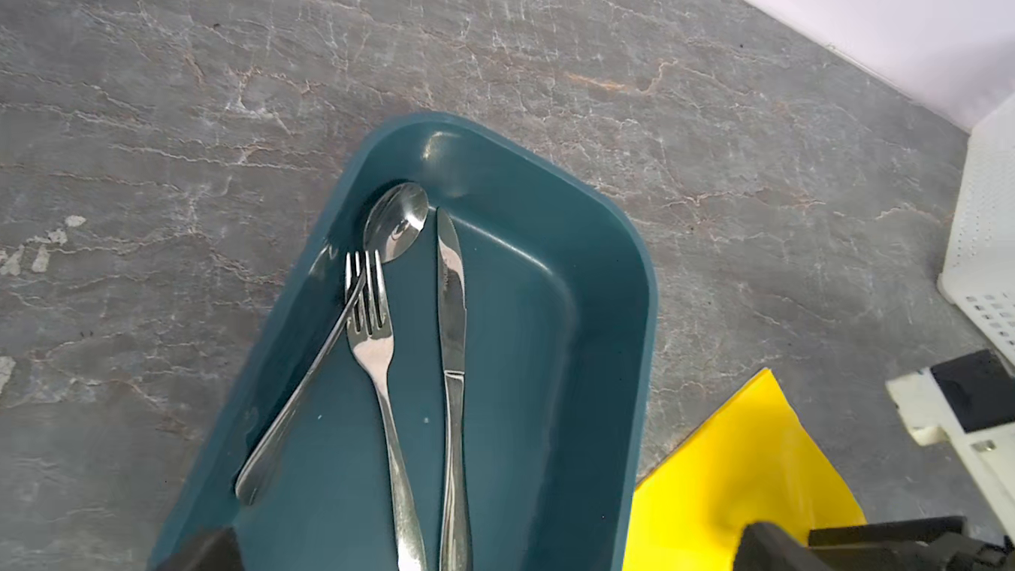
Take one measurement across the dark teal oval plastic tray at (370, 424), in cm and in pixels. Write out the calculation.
Actual size ≈ 16.8 cm
Edge pixels: (226, 403), (636, 465)
Apparent size = √((636 - 226)² + (465 - 403)²) = 415 px
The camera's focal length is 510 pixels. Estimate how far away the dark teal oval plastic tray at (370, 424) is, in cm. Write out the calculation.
Depth = focal length × actual size / apparent size = 510 × 16.8 / 415 = 20.6 cm
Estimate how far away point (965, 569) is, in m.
0.205
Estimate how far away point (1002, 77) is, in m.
0.565
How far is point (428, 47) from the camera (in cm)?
34.8
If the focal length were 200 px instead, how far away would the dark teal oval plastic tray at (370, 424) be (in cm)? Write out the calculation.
Depth = focal length × actual size / apparent size = 200 × 16.8 / 415 = 8.1 cm
